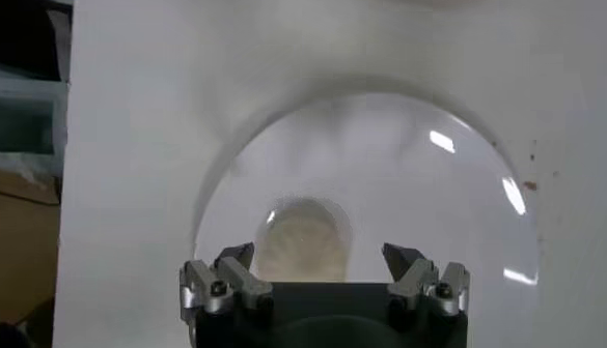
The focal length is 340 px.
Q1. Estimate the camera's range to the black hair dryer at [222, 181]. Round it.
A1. This photo doesn't show any black hair dryer.

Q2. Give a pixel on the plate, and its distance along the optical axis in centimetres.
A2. [456, 186], 33 cm

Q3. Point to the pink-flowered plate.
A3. I don't see the pink-flowered plate anywhere in the frame.

